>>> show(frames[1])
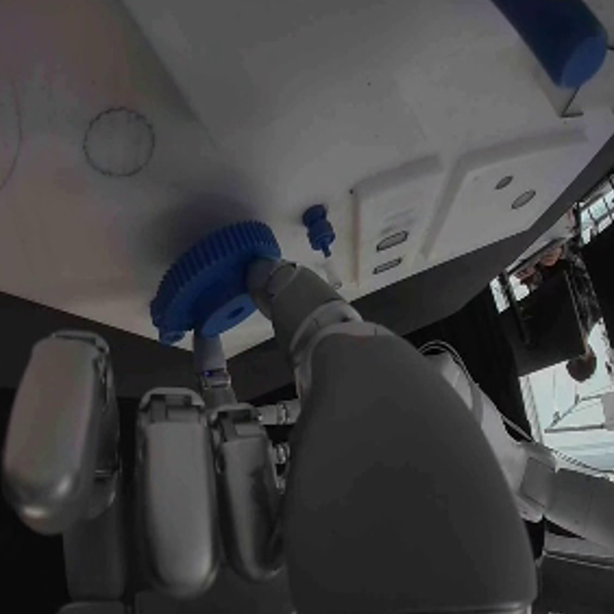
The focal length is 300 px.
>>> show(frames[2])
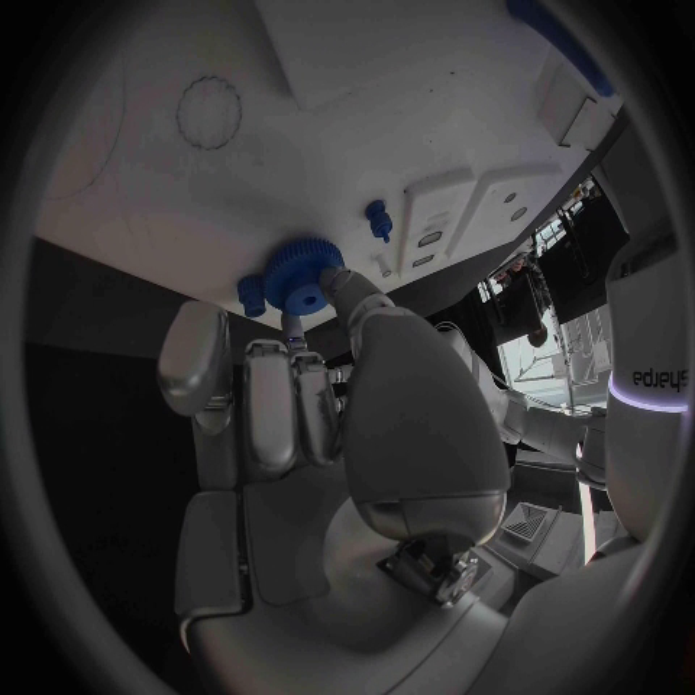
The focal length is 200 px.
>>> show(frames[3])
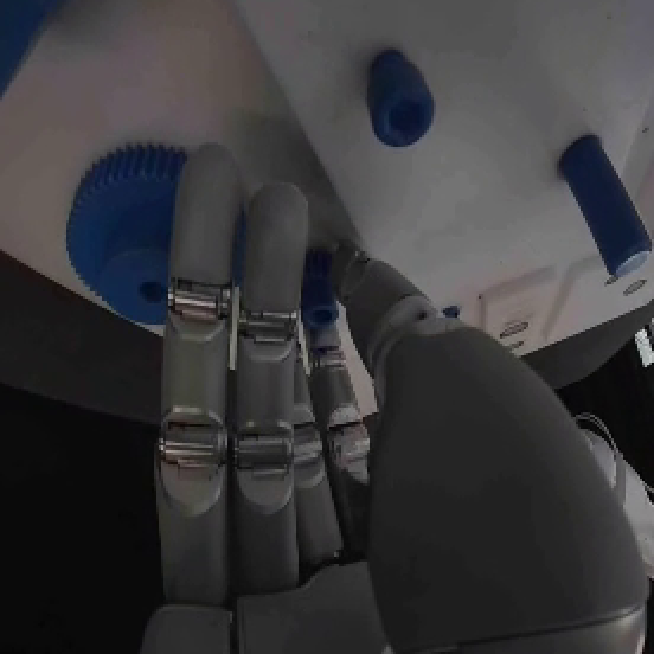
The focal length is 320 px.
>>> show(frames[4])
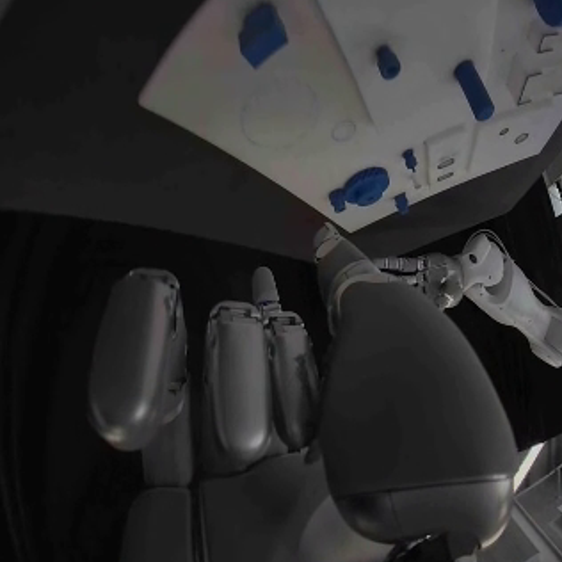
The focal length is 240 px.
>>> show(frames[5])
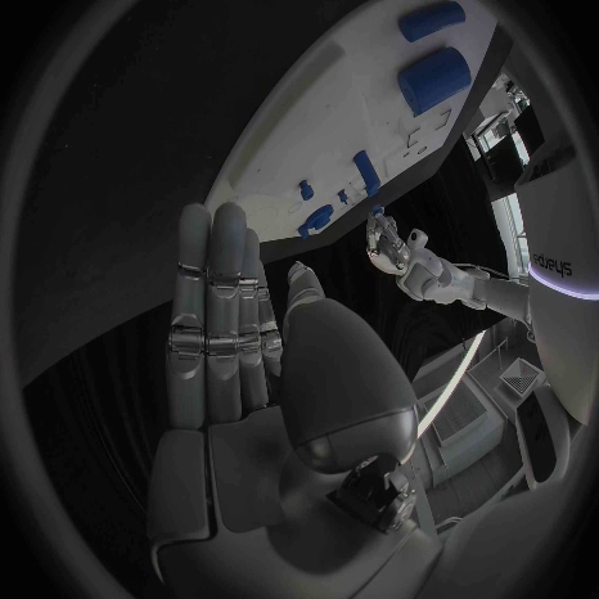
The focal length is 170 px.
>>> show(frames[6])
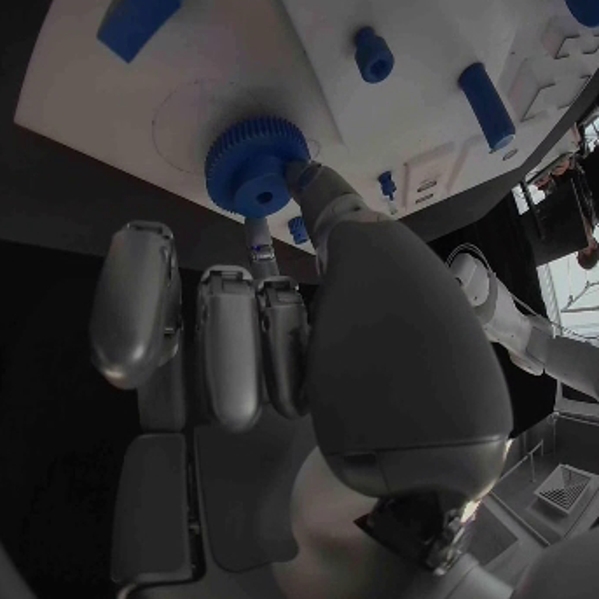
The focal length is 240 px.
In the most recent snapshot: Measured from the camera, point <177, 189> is 6 inches away.
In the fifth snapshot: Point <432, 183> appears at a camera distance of 44 inches.
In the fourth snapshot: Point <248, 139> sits 7 inches from the camera.
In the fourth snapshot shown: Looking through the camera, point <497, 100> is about 6 inches away.
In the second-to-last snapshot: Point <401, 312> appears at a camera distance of 52 inches.
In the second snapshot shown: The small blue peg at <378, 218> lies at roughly 4 inches from the camera.
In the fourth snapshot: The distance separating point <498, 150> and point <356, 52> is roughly 11 inches.
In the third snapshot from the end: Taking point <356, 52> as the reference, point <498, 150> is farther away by 4 inches.
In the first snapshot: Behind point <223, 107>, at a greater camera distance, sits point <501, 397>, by 48 inches.
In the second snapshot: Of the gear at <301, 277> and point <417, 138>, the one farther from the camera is the gear at <301, 277>.
